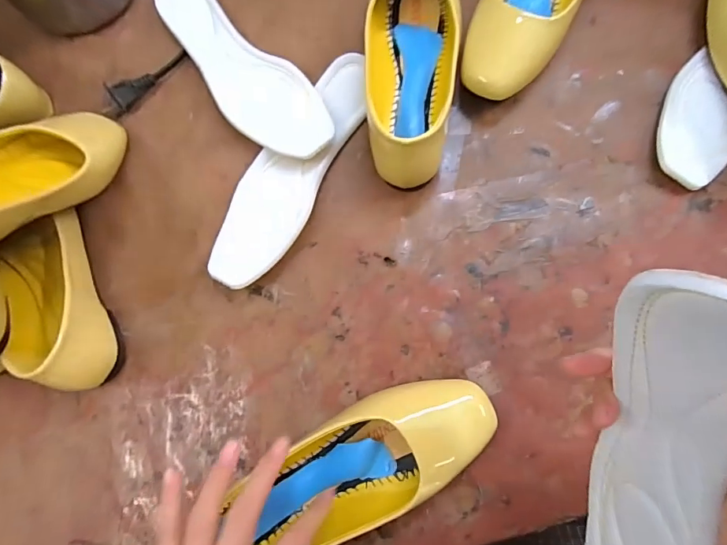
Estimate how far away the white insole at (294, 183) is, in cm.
39.2
